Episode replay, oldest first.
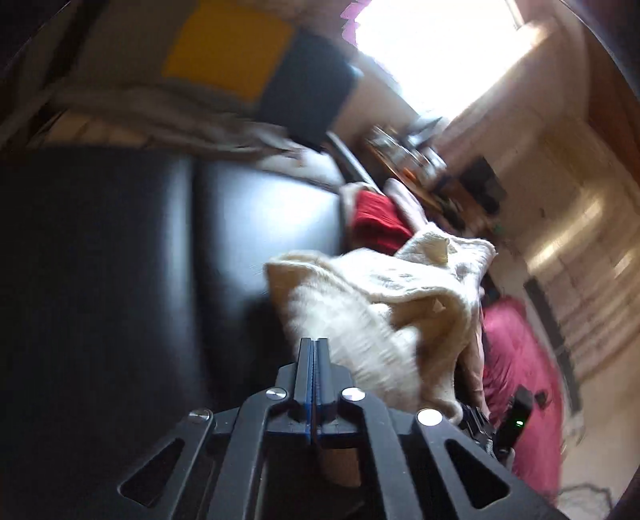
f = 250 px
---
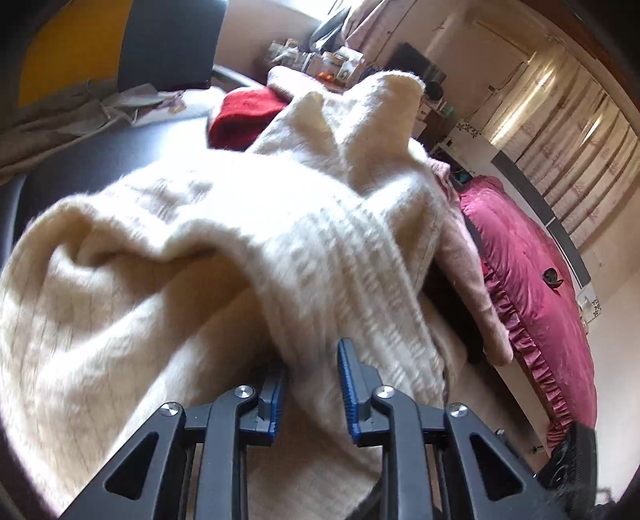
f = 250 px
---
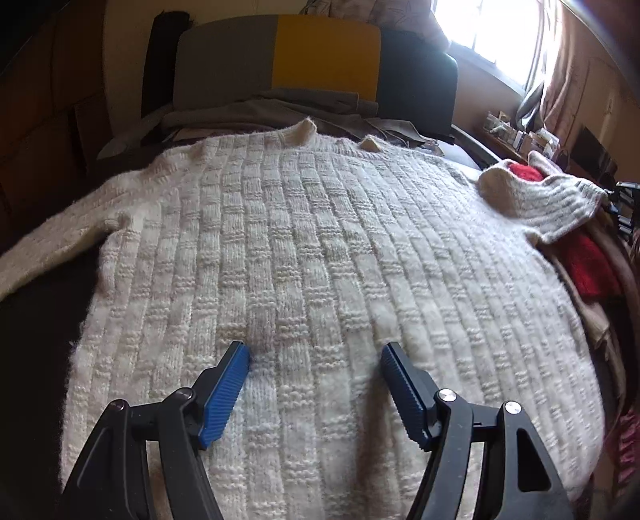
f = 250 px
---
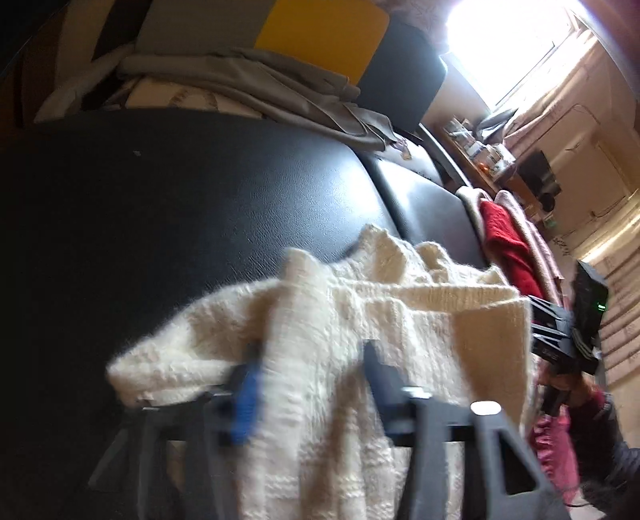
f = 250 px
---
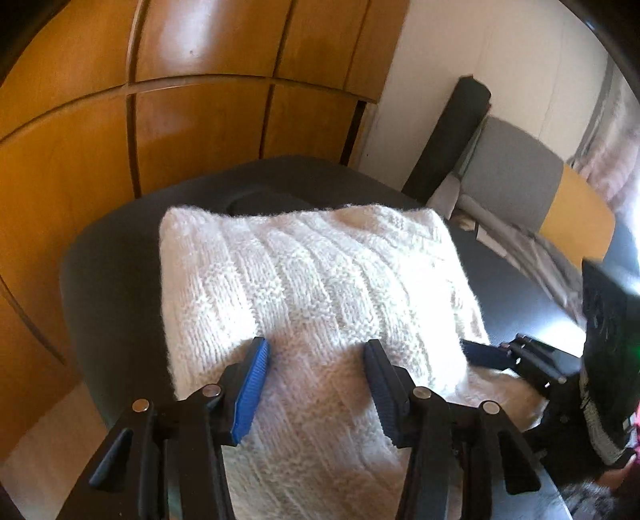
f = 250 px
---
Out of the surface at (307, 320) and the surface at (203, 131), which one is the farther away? The surface at (203, 131).
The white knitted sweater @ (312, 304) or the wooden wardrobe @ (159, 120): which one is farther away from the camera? The wooden wardrobe.
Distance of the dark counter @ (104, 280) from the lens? 200 mm.
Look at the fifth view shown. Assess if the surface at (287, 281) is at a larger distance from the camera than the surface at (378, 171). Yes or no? No.
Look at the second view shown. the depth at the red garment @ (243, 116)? 249 mm.
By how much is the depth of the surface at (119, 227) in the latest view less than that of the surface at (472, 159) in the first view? 1508 mm.
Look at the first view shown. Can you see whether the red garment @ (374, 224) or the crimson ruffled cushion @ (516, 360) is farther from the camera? The crimson ruffled cushion.
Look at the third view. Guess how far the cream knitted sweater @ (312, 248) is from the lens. 166 mm.
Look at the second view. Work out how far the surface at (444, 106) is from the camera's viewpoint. 1815 mm.
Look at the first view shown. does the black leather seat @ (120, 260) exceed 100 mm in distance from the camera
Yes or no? Yes.
